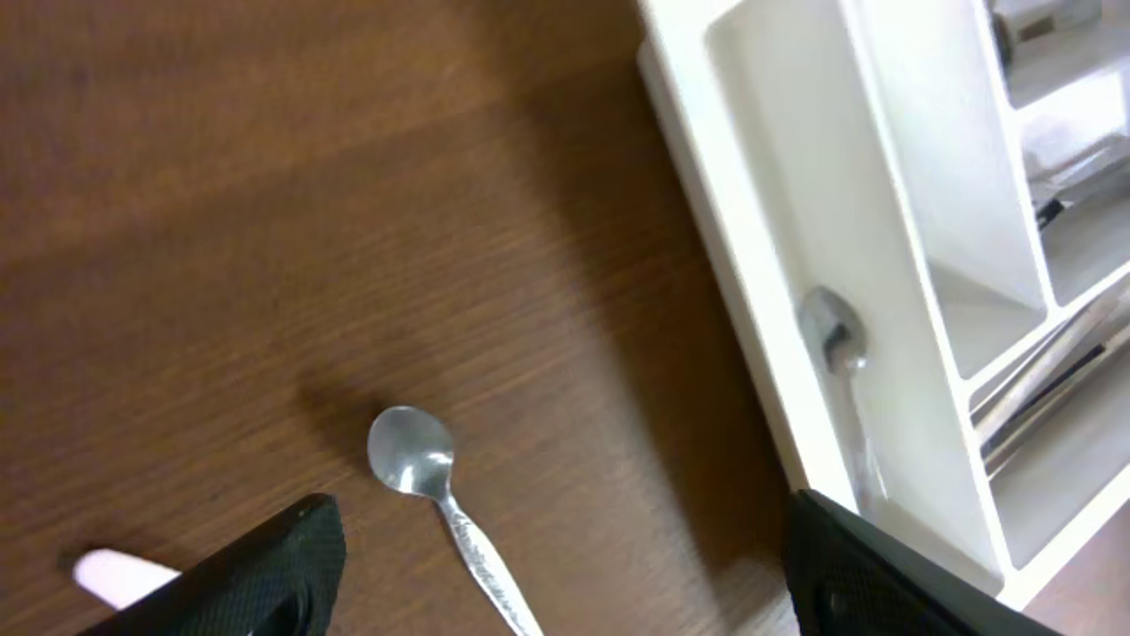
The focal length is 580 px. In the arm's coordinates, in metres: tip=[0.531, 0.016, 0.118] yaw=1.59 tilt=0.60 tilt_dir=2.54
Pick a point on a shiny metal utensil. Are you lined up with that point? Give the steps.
Shiny metal utensil: pixel (410, 439)
Going straight down, the gripper lands at: (437, 416)
Error right in the image ≈ -0.010 m
Error up in the image ≈ -0.008 m
Image right, in the arm's axes = (cos(yaw), sin(yaw)) = (cos(1.59), sin(1.59)) = (-0.019, 1.000)
Image up, in the arm's axes = (-sin(yaw), cos(yaw)) = (-1.000, -0.019)
Move = error right × image right + error up × image up = -0.010 × (-0.019, 1.000) + (-0.008) × (-1.000, -0.019) = (0.008, -0.010) m
Target = tip + move = (0.531, 0.016) + (0.008, -0.010) = (0.539, 0.006) m
Length of the move = √(0.008² + (-0.010)²) = 0.013 m
Lined up (within 0.02 m)? 0.013 < 0.02, so yes
